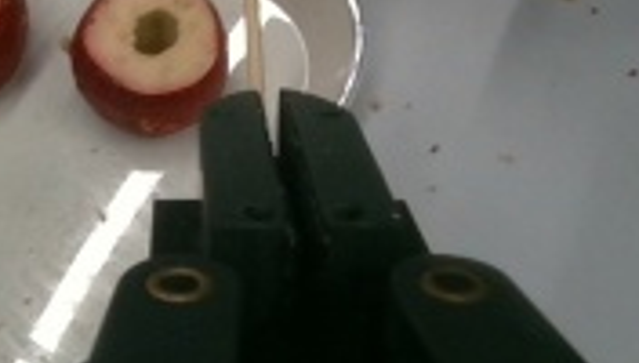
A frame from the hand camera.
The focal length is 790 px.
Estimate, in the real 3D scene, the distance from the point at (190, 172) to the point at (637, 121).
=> 0.096 meters
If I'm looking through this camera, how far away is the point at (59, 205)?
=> 0.150 meters
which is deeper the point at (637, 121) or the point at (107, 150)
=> the point at (637, 121)
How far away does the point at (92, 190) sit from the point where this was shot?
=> 0.152 meters
